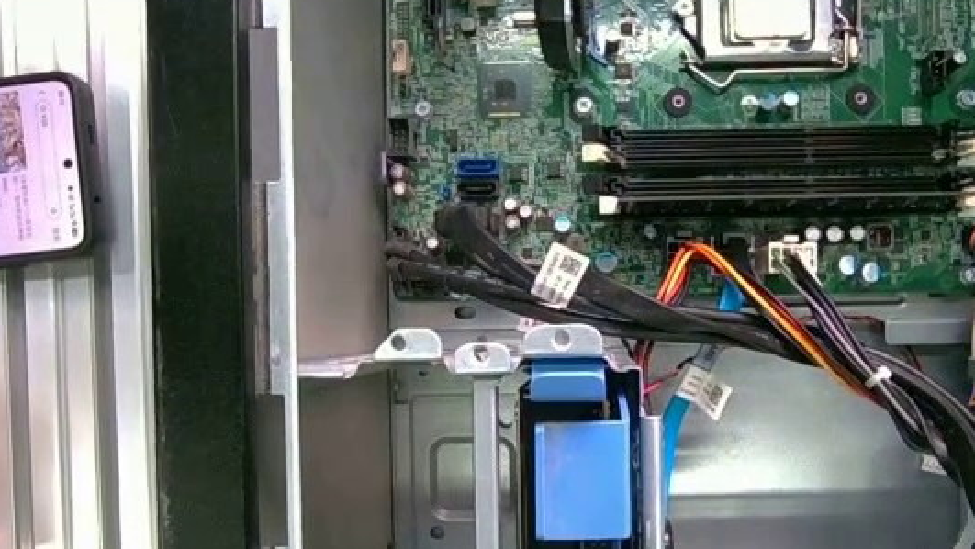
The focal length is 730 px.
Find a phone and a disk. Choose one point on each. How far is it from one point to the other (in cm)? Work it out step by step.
Phone: pixel (37, 169), depth ≈ 31.2 cm
Disk: pixel (582, 472), depth ≈ 16.2 cm
Gap in the image plane ≈ 25.6 cm
Depth gap = 31.2 − 16.2 = 15.0 cm
Straight-line distance = √(gap in the image plane² + depth gap²) = √(25.6² + 15.0²) = 29.7 cm
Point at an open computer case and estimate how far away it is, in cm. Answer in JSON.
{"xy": [338, 436], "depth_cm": 24.8}
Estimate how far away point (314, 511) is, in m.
0.223
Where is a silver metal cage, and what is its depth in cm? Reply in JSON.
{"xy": [489, 491], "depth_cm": 16.5}
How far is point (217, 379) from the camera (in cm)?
14.6
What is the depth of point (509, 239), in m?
0.301
